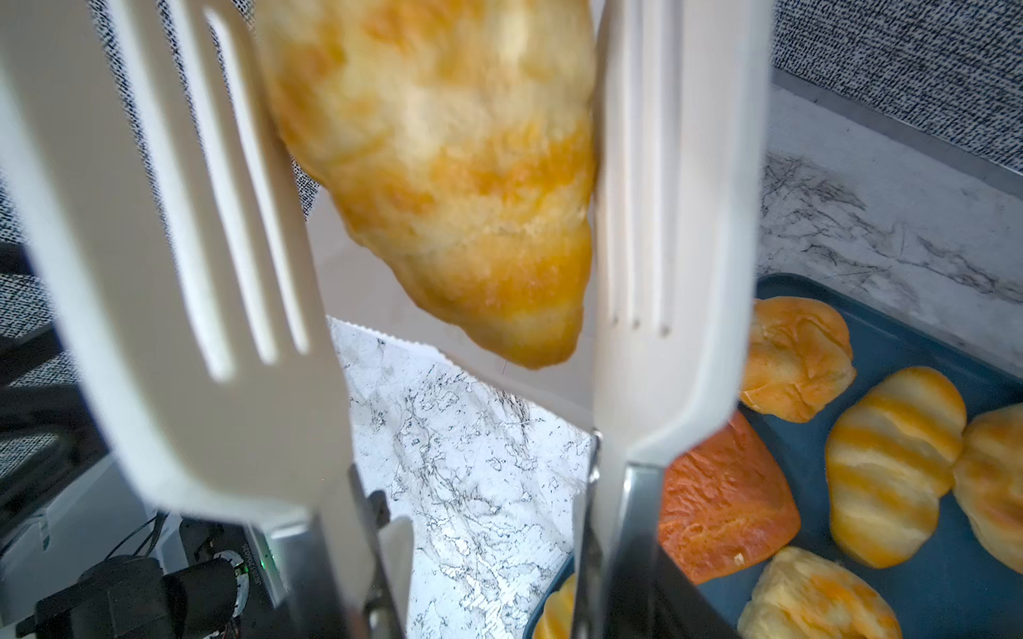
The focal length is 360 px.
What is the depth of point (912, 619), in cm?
23.2
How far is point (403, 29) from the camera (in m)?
0.057
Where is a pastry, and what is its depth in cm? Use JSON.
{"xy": [893, 447], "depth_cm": 23.0}
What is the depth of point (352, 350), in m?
0.428
